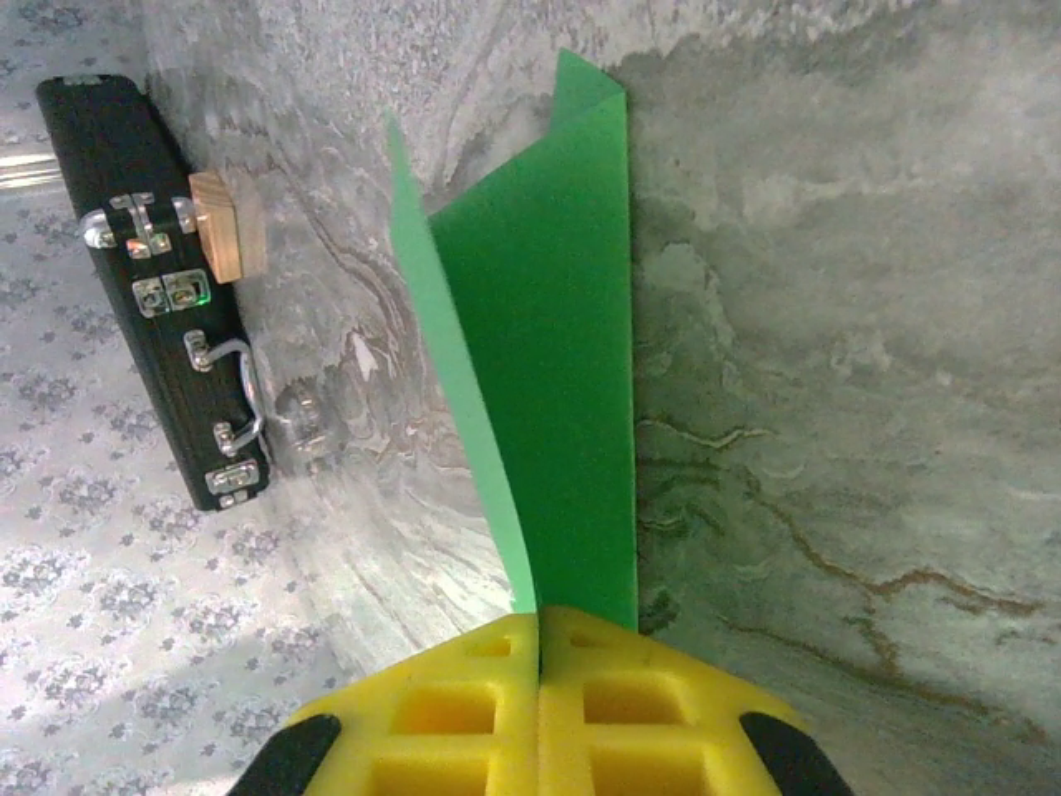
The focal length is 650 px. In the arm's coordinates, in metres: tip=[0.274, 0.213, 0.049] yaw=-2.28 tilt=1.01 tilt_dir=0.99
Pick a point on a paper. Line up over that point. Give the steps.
Paper: at (556, 332)
Where the gripper would land: (710, 548)
Error right in the picture ≈ -0.030 m
Error up in the picture ≈ 0.031 m
Picture right, in the arm's axes = (cos(yaw), sin(yaw)) = (cos(-2.28), sin(-2.28)) = (-0.651, -0.759)
Picture up, in the arm's axes = (-sin(yaw), cos(yaw)) = (0.759, -0.651)
Move = error right × picture right + error up × picture up = -0.030 × (-0.651, -0.759) + 0.031 × (0.759, -0.651) = (0.043, 0.003) m
Target = tip + move = (0.274, 0.213) + (0.043, 0.003) = (0.317, 0.216) m
Length of the move = √(0.043² + 0.003²) = 0.043 m
Lined up to begin with (within 0.02 m)? 0.043 ≥ 0.02, so no
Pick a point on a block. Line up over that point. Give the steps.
Block: at (224, 224)
Where the gripper would land: (710, 548)
Error right in the picture ≈ -0.336 m
Error up in the picture ≈ -0.022 m (as if seen from straight overhead; perspective puts the point's pixel above the landing spot)
Picture right, in the arm's axes = (cos(yaw), sin(yaw)) = (cos(-2.28), sin(-2.28)) = (-0.651, -0.759)
Picture up, in the arm's axes = (-sin(yaw), cos(yaw)) = (0.759, -0.651)
Move = error right × picture right + error up × picture up = -0.336 × (-0.651, -0.759) + (-0.022) × (0.759, -0.651) = (0.202, 0.269) m
Target = tip + move = (0.274, 0.213) + (0.202, 0.269) = (0.476, 0.482) m
Length of the move = √(0.202² + 0.269²) = 0.336 m
Lined up to begin with (within 0.02 m)? 0.336 ≥ 0.02, so no
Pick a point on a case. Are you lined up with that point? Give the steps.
Case: at (125, 282)
Where the gripper would land: (710, 548)
Error right in the picture ≈ -0.385 m
Error up in the picture ≈ -0.058 m (as if seen from straight overhead; perspective puts the point's pixel above the landing spot)
Picture right, in the arm's axes = (cos(yaw), sin(yaw)) = (cos(-2.28), sin(-2.28)) = (-0.651, -0.759)
Picture up, in the arm's axes = (-sin(yaw), cos(yaw)) = (0.759, -0.651)
Move = error right × picture right + error up × picture up = -0.385 × (-0.651, -0.759) + (-0.058) × (0.759, -0.651) = (0.207, 0.330) m
Target = tip + move = (0.274, 0.213) + (0.207, 0.330) = (0.481, 0.543) m
Length of the move = √(0.207² + 0.330²) = 0.390 m
Lined up (within 0.02 m)? 0.390 ≥ 0.02, so no
